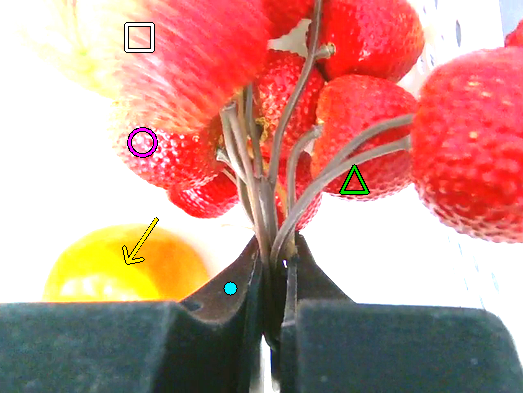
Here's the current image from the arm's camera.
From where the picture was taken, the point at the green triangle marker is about 12.3cm away.
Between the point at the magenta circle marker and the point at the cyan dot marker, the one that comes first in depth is the point at the cyan dot marker.
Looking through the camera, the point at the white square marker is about 9.4cm away.
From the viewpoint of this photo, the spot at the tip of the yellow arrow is 15.4cm away.
